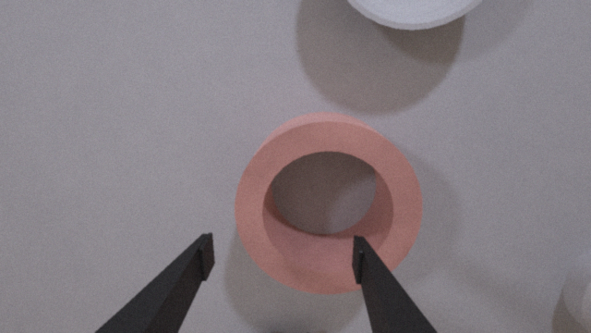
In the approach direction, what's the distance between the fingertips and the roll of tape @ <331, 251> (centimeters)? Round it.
6 centimeters
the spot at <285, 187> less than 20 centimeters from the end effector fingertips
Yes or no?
yes
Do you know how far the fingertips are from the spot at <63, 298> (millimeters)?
234 millimeters
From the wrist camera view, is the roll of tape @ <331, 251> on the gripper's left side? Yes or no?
no
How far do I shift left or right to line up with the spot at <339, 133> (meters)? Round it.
right by 0.03 meters
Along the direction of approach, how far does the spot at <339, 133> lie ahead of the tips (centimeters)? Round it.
4 centimeters
